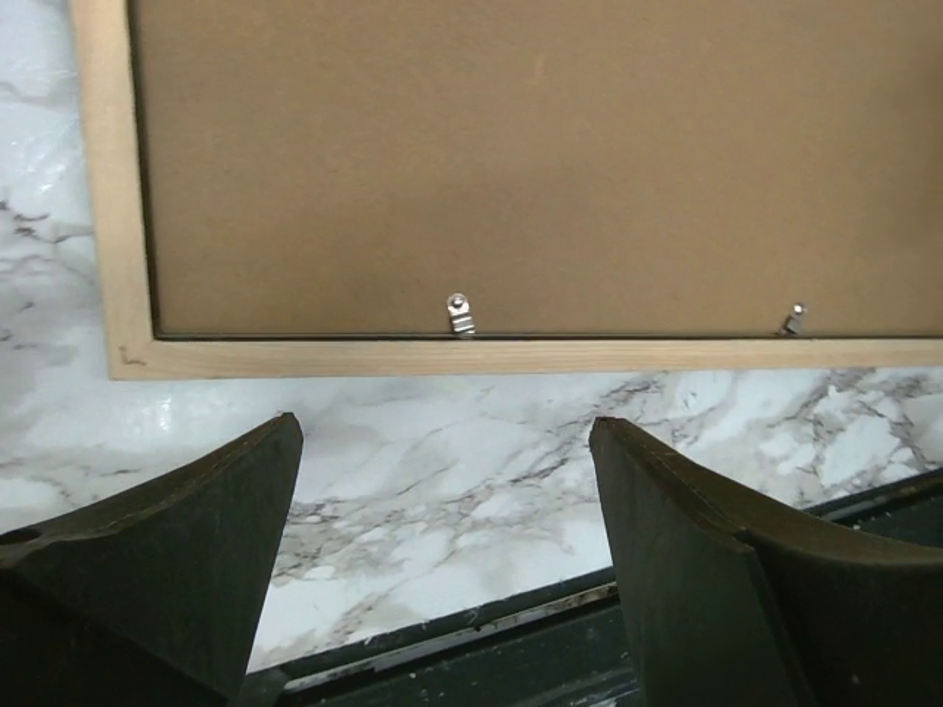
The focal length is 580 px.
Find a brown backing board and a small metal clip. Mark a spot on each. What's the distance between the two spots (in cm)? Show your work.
Brown backing board: pixel (663, 168), depth: about 25.6 cm
Small metal clip: pixel (460, 310), depth: about 24.2 cm
Gap across the image: about 11.1 cm
Depth gap = 25.6 - 24.2 = 1.4 cm
Total distance = sqrt(gap across the image^2 + depth gap^2) = sqrt(11.1^2 + 1.4^2) = 11.2 cm
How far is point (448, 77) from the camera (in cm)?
22.3
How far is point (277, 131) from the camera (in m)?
0.212
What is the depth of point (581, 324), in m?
0.259
